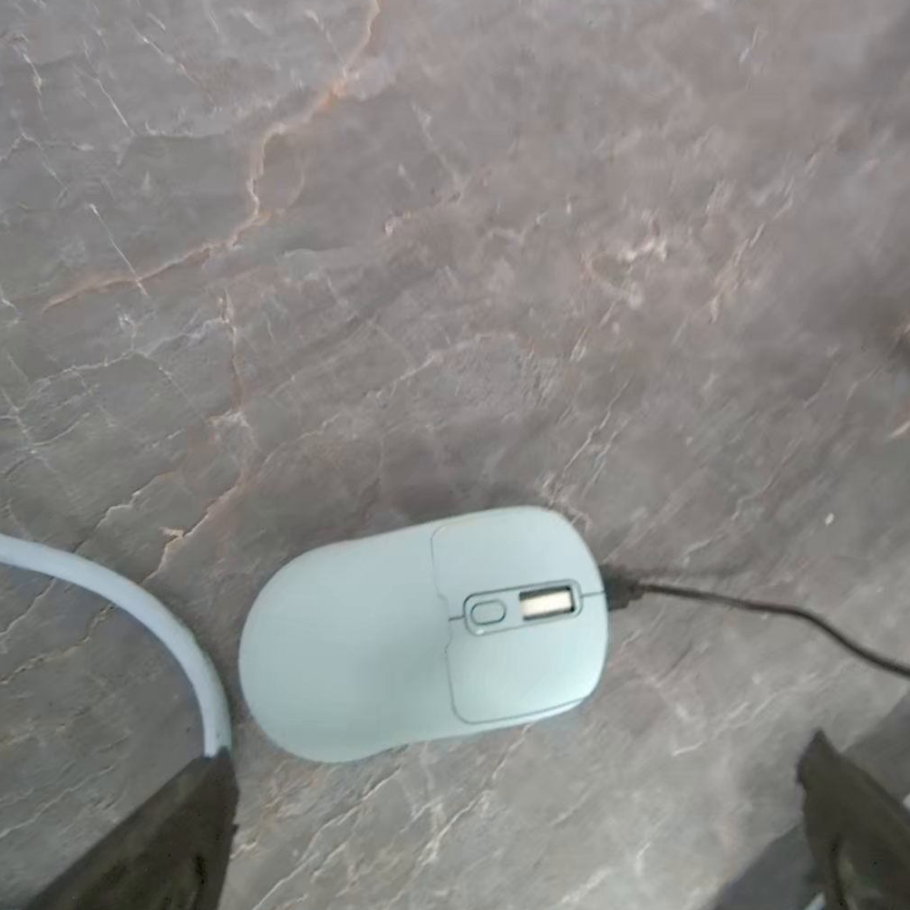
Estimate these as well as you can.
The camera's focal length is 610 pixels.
What's the horizontal offset of the pale blue mouse at (403, 633) from the tool tip in this view?
Best guess: 3.0cm to the left.

What advance is still needed to bring the fingertips level with the pale blue mouse at (403, 633)?
6.1cm from the fingertips.

